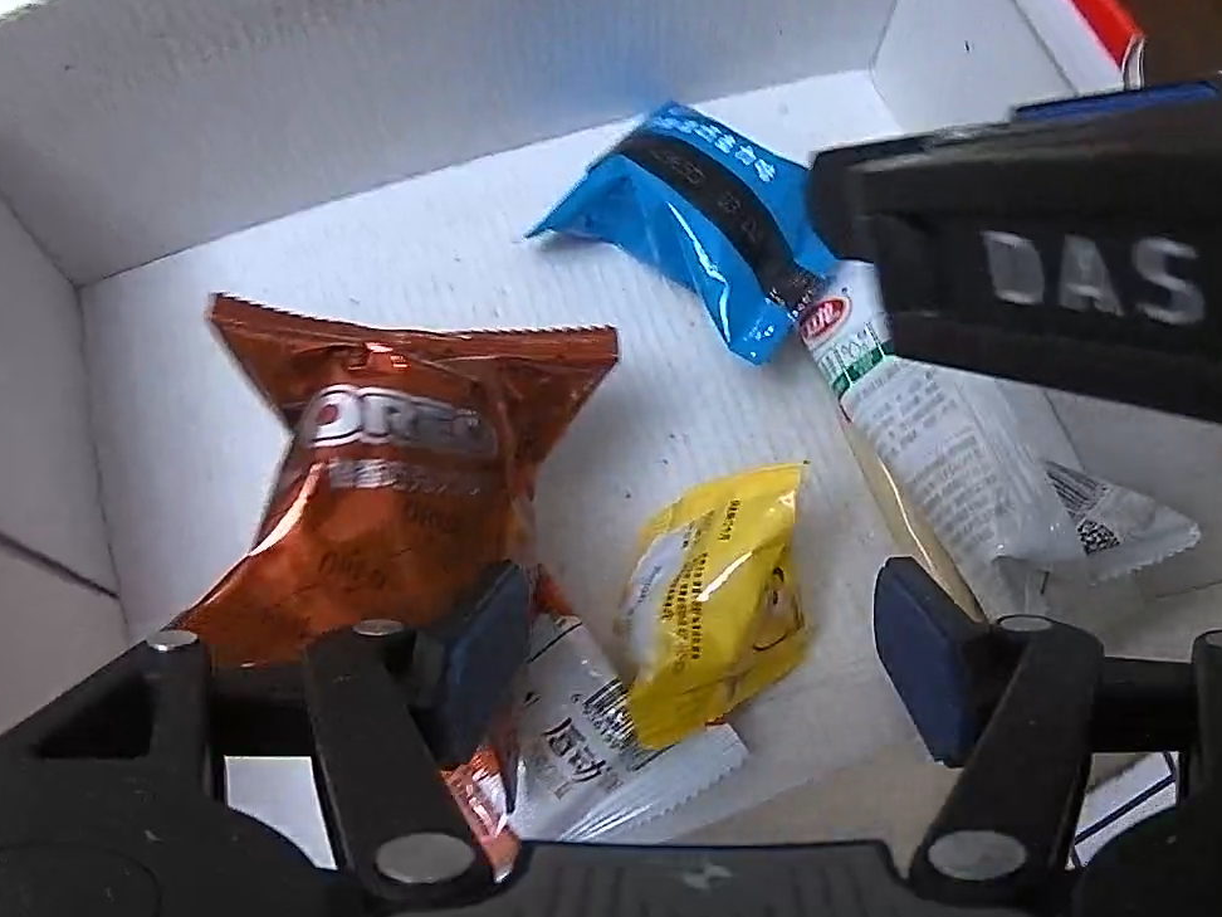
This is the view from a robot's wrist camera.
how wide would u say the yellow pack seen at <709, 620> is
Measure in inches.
Just about 1.5 in.

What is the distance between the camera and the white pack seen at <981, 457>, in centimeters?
Estimated at 20.0 cm.

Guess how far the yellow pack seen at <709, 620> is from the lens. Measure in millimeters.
181 mm from the camera.

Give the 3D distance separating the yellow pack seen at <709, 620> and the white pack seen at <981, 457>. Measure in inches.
2.7 in

